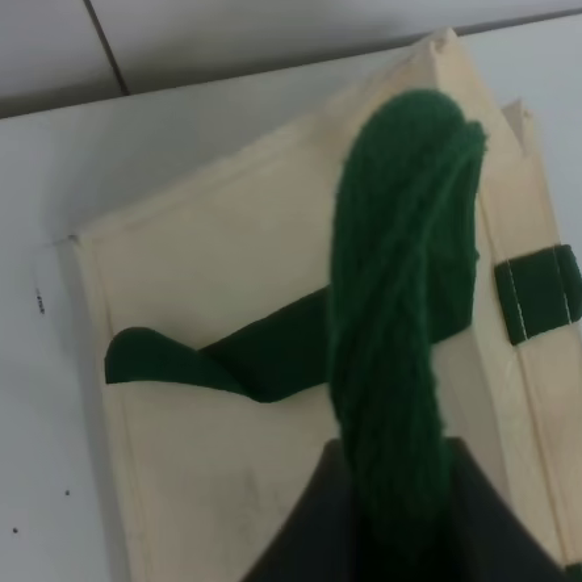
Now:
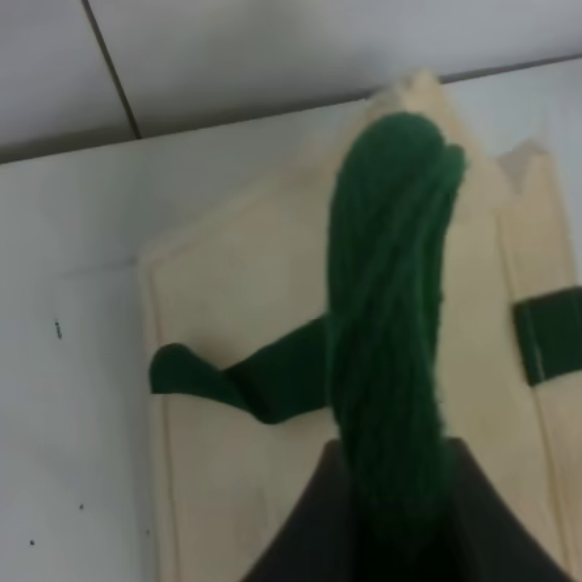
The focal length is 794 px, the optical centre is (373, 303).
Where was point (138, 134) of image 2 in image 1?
[126, 90]
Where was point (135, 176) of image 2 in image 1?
[123, 137]
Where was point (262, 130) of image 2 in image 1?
[260, 87]
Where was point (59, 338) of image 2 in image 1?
[41, 313]
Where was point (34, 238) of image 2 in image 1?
[13, 203]
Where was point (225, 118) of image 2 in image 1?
[221, 74]
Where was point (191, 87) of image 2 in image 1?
[182, 38]
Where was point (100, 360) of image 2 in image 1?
[85, 337]
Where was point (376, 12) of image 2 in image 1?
out of view
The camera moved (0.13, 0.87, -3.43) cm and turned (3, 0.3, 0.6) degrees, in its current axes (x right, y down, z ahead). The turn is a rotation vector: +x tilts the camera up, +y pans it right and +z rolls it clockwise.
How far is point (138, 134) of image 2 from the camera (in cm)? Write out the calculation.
Match in image 1: (126, 90)
Lens distortion: small
Without the rotation = (126, 90) rotated by (-3, -0.3, -0.6) degrees = (123, 136)
Parallax in x = 123 - 138 = -15 px
Pixels from centre = 123 - 373 = -250 px
Depth = (focal length * move right - pixels from centre * move ahead) / parallax = (794 * 0.13 - (-250) * (-3.43)) / (-15) = (103.22 - 857.5) / (-15) = -754.28 / (-15) = 50.3 cm
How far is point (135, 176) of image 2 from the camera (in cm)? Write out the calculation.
Match in image 1: (123, 137)
Lens distortion: small
Without the rotation = (123, 137) rotated by (-3, -0.3, -0.6) degrees = (119, 182)
Parallax in x = 119 - 135 = -16 px
Pixels from centre = 119 - 373 = -254 px
Depth = (focal length * move right - pixels from centre * move ahead) / parallax = (794 * 0.13 - (-254) * (-3.43)) / (-16) = (103.22 - 871.22) / (-16) = -768 / (-16) = 48.0 cm
